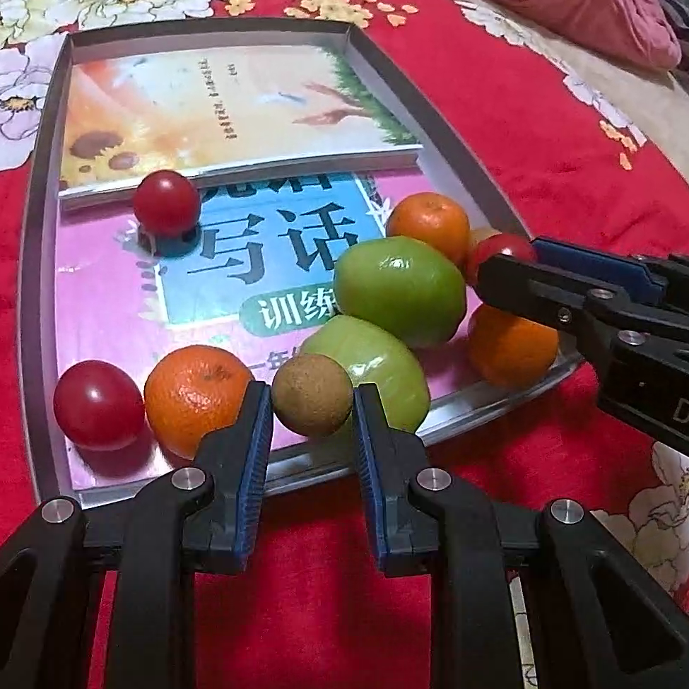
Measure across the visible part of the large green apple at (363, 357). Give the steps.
Actual size ≈ 4.6 cm
Endpoints: (324, 325), (428, 410)
Size in pixels = √((428 − 324)² + (410 − 325)²) = 134 px
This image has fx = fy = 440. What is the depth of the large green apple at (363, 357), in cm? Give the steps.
Depth = focal length × actual size ÷ size in pixels = 440 × 4.6 ÷ 134 = 15.1 cm
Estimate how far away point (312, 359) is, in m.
0.12
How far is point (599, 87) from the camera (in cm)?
44.9
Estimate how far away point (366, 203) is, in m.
0.23
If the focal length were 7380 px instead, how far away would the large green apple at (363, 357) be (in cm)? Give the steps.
Depth = focal length × actual size ÷ size in pixels = 7380 × 4.6 ÷ 134 = 253.3 cm
